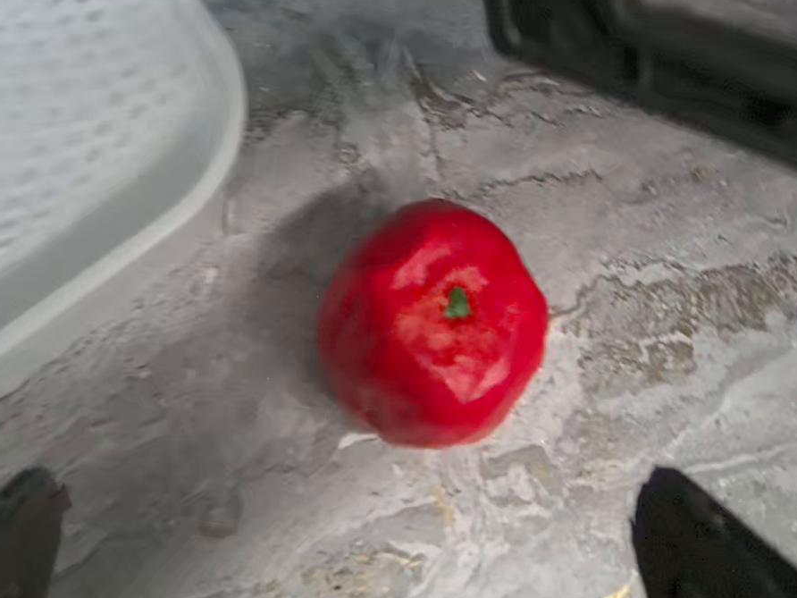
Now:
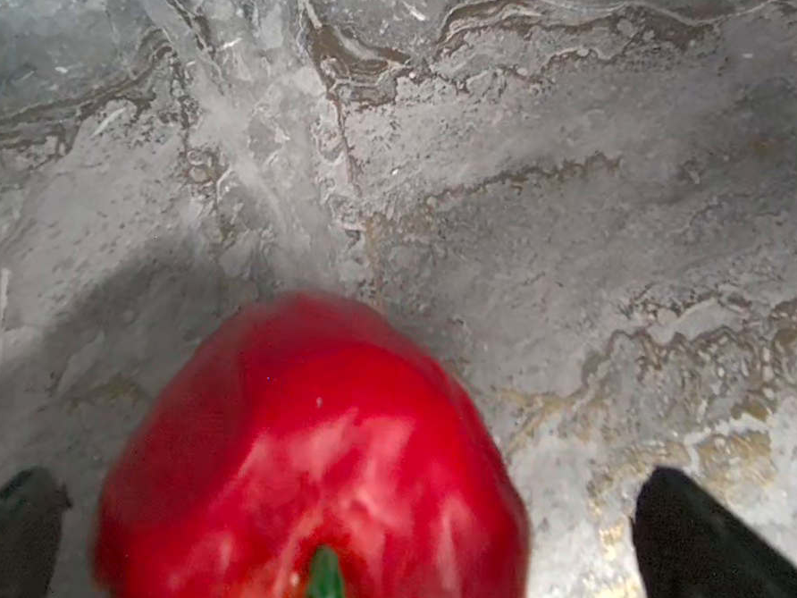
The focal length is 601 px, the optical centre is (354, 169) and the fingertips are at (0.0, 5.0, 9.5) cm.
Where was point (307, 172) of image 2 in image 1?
[411, 163]
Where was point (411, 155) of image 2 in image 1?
[474, 159]
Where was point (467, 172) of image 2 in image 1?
[509, 172]
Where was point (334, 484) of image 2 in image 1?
[461, 263]
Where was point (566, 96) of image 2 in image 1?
[572, 134]
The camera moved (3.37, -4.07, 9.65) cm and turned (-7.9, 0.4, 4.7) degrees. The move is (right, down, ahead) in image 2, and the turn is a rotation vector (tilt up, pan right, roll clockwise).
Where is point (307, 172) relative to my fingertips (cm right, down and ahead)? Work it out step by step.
Match in image 1: (411, 163)
Lens distortion: small
Corrected for the turn = (411, 163) rotated by (7.9, -0.4, -4.7) degrees = (403, 75)
Shift in y = 75 - 172 = -97 px
Pixels from centre = 75 - 169 = -94 px
Depth = (focal length × move down - pixels from centre × move ahead) / shift = (601 × (-4.07) - (-94) × 9.65) / (-97) = (-2446.07 - (-907.1)) / (-97) = -1538.97 / (-97) = 15.9 cm
Right of the camera = (x - centre x) × depth / focal length = (307 - 354) × 15.9 / 601 = -1.2 cm
Down from the camera = (y - centre y) × depth / focal length = (172 - 169) × 15.9 / 601 = 0.1 cm
From the fingertips = (right, down, depth) - fingertips = (-1.2, 0.1, 15.9) - (0.0, 5.0, 9.5) = (-1.2, -4.9, 6.4) cm
Between the fingers? no
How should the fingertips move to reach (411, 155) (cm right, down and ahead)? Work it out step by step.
Match in image 1: (474, 159)
Lens distortion: small
Corrected for the turn = (474, 159) rotated by (7.9, -0.4, -4.7) degrees = (467, 66)
Shift in y = 66 - 155 = -89 px
Pixels from centre = 66 - 169 = -103 px
Depth = (focal length × move down - pixels from centre × move ahead) / shift = (601 × (-4.07) - (-103) × 9.65) / (-89) = (-2446.07 - (-993.95)) / (-89) = -1452.12 / (-89) = 16.3 cm
Right of the camera = (x - centre x) × depth / focal length = (411 - 354) × 16.3 / 601 = 1.5 cm
Down from the camera = (y - centre y) × depth / focal length = (155 - 169) × 16.3 / 601 = -0.4 cm
From the fingertips = (right, down, depth) - fingertips = (1.5, -0.4, 16.3) - (0.0, 5.0, 9.5) = (1.5, -5.4, 6.8) cm
Between the fingers? no
